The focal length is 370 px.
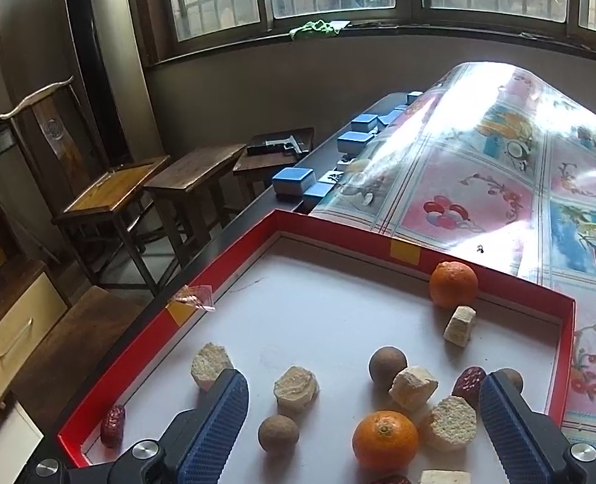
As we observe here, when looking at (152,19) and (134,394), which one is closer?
(134,394)

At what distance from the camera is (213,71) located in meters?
1.590

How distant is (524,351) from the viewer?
0.210 m

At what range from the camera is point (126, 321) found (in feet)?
2.471

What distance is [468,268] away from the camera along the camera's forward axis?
238 mm

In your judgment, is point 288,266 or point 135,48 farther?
point 135,48

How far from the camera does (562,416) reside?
145 millimetres

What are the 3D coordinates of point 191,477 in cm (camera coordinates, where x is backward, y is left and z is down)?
(-7.0, 2.6, 5.1)

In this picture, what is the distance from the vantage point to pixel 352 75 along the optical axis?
4.403 ft

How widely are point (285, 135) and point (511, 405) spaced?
1.405m

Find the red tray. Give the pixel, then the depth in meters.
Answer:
(566,368), 0.169 meters

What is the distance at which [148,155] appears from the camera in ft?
5.800

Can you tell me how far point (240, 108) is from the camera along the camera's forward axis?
1.644 meters

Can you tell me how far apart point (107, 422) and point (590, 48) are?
5.060ft

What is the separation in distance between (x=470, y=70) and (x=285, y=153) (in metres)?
0.805

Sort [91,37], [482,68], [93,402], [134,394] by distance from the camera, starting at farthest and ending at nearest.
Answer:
[91,37]
[482,68]
[134,394]
[93,402]

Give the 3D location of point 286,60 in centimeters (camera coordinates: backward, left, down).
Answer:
(-142.1, 7.4, -75.4)
